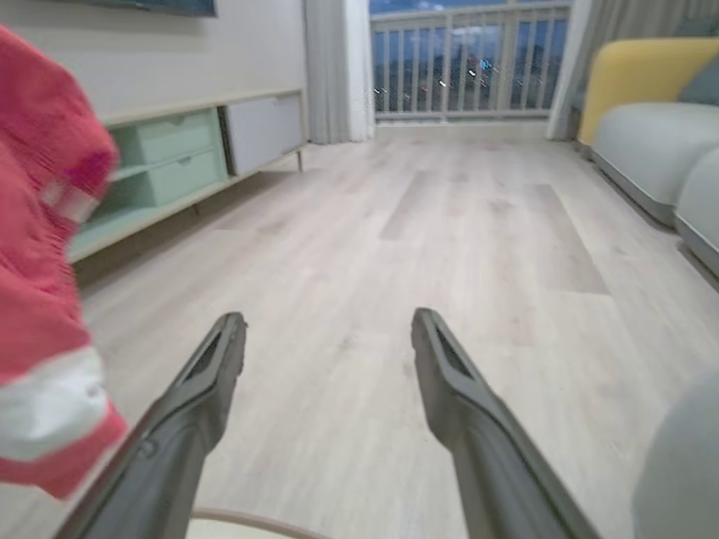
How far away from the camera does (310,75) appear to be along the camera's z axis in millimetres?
3561

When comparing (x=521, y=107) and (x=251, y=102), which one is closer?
(x=251, y=102)

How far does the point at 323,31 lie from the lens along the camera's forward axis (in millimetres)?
3425

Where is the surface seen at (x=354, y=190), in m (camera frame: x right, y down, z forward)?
(-0.029, -0.446, 2.386)

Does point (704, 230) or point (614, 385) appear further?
point (704, 230)

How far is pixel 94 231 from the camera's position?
131.4 cm

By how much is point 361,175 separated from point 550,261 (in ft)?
5.021

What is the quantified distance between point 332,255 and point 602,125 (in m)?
1.896

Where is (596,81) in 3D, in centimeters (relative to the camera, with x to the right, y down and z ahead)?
(147.4, -117.2, 269.9)

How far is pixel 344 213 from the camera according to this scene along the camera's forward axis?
201.4 cm

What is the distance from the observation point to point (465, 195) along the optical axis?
221.7cm

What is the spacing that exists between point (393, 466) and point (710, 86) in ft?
8.474

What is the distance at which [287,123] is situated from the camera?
2475 mm

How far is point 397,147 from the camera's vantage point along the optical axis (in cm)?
358.9

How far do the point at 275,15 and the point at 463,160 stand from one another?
1706 millimetres

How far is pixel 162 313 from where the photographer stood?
121.5 centimetres

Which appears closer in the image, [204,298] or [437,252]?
[204,298]
